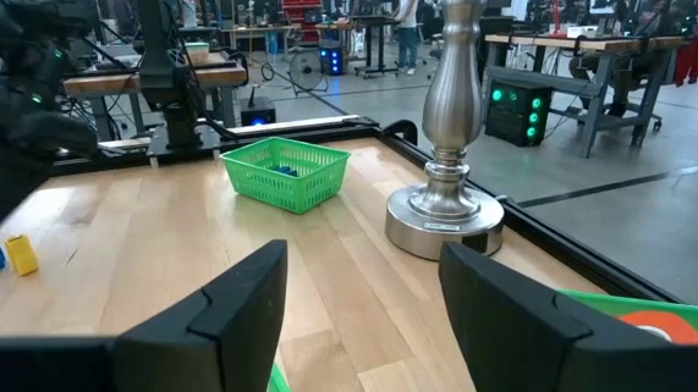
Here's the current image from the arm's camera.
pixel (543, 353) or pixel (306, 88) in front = pixel (543, 353)
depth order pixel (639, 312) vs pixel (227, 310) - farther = pixel (639, 312)
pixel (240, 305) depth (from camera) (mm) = 68
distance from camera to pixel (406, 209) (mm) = 434
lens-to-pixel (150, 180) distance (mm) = 609
